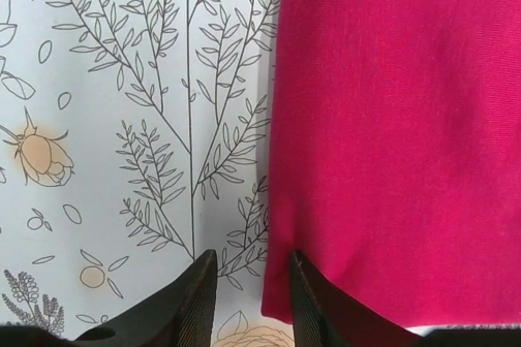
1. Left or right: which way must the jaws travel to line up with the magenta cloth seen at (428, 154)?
Confirmed: right.
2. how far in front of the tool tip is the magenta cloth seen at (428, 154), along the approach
2.5 centimeters ahead.
